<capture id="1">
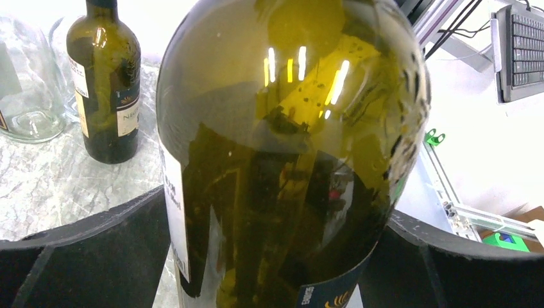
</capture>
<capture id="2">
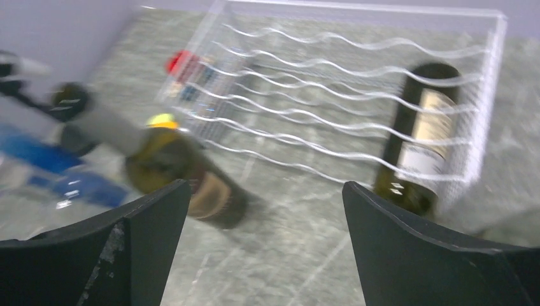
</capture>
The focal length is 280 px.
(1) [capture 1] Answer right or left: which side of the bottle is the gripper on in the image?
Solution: Right.
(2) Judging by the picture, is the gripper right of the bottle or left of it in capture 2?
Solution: Right.
